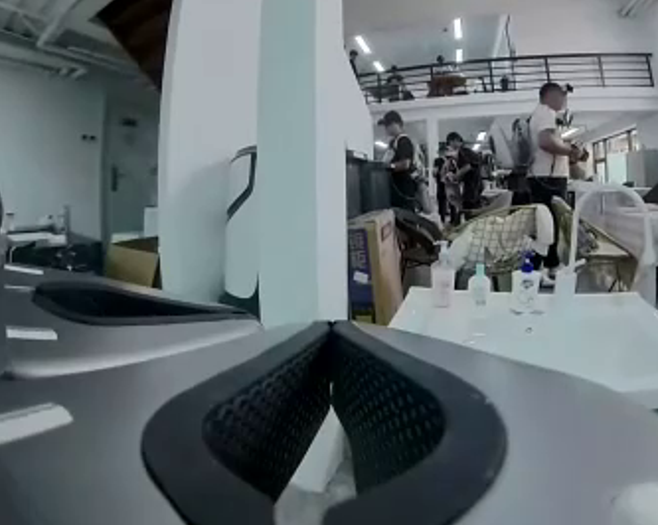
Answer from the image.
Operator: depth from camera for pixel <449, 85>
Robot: approximately 5.71 metres
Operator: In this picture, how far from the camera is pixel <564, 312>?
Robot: approximately 0.76 metres
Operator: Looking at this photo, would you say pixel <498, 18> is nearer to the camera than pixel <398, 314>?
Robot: nope
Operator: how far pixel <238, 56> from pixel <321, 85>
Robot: approximately 1.26 metres
